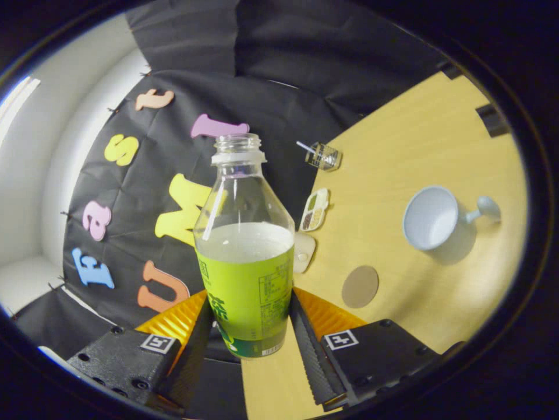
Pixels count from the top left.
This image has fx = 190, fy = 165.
1. The spot at (288, 101) to the spot at (229, 214), how far?
A) 39 in B) 67 in
A)
2. The spot at (288, 101) closer than the spot at (378, 198)?
A) Yes B) No
B)
3. Depth estimate for the spot at (308, 331), please. Roughly is fine.
3 in.
4. Report the depth value at the spot at (179, 168).
A) 17 in B) 30 in C) 9 in
B)
5. Depth estimate for the spot at (360, 154), please.
A) 7 in B) 4 in C) 21 in D) 12 in
C)
